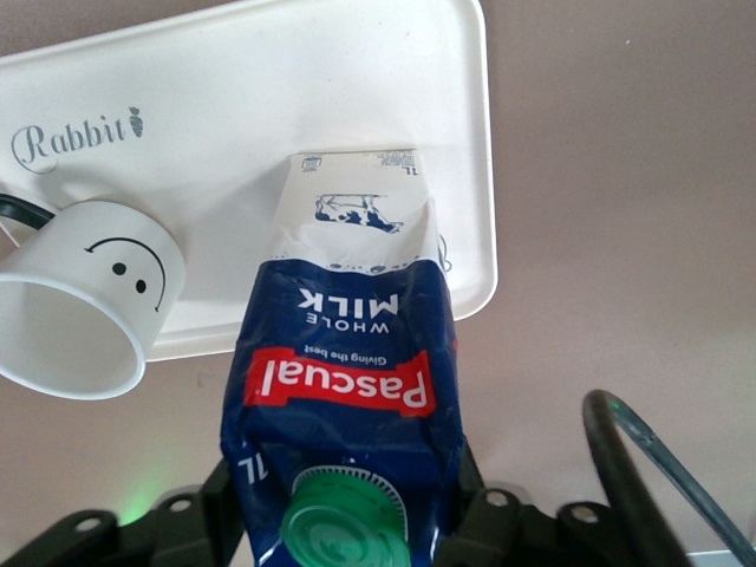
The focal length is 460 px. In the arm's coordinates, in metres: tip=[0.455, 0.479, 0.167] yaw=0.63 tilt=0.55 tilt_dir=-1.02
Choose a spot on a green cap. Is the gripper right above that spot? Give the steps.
Green cap: at (343, 522)
Going straight down, the gripper lands at: (372, 218)
Offset right in the image: about 0.002 m
Offset up in the image: about 0.025 m, ignoring height (the point only appears below the landing spot because of the viewpoint)
Image right, in the arm's axes = (cos(yaw), sin(yaw)) = (cos(0.63), sin(0.63)) = (0.808, 0.589)
Image up, in the arm's axes = (-sin(yaw), cos(yaw)) = (-0.589, 0.808)
Move = offset right * image right + offset up * image up = 0.002 * (0.808, 0.589) + 0.025 * (-0.589, 0.808) = (-0.013, 0.021) m
Goal = tip + move = (0.455, 0.479) + (-0.013, 0.021) = (0.442, 0.500) m
Distance to move = sqrt((-0.013)^2 + 0.021^2) = 0.025 m
Lined up (within 0.02 m)? 0.025 >= 0.02, so no
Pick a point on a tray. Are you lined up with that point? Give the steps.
Tray: at (174, 118)
Going straight down, the gripper lands at: (372, 218)
Offset right in the image: about -0.109 m
Offset up in the image: about 0.067 m
Image right, in the arm's axes = (cos(yaw), sin(yaw)) = (cos(0.63), sin(0.63)) = (0.808, 0.589)
Image up, in the arm's axes = (-sin(yaw), cos(yaw)) = (-0.589, 0.808)
Move = offset right * image right + offset up * image up = -0.109 * (0.808, 0.589) + 0.067 * (-0.589, 0.808) = (-0.128, -0.010) m
Goal = tip + move = (0.455, 0.479) + (-0.128, -0.010) = (0.327, 0.469) m
Distance to move = sqrt((-0.128)^2 + (-0.010)^2) = 0.128 m
Lined up (within 0.02 m)? 0.128 >= 0.02, so no
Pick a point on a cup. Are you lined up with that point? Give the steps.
Cup: at (90, 288)
Going straight down, the gripper lands at: (372, 218)
Offset right in the image: about -0.140 m
Offset up in the image: about 0.005 m, ignoring height (the point only appears below the landing spot because of the viewpoint)
Image right, in the arm's axes = (cos(yaw), sin(yaw)) = (cos(0.63), sin(0.63)) = (0.808, 0.589)
Image up, in the arm's axes = (-sin(yaw), cos(yaw)) = (-0.589, 0.808)
Move = offset right * image right + offset up * image up = -0.140 * (0.808, 0.589) + 0.005 * (-0.589, 0.808) = (-0.116, -0.078) m
Goal = tip + move = (0.455, 0.479) + (-0.116, -0.078) = (0.339, 0.401) m
Distance to move = sqrt((-0.116)^2 + (-0.078)^2) = 0.140 m
Lined up (within 0.02 m)? 0.140 >= 0.02, so no
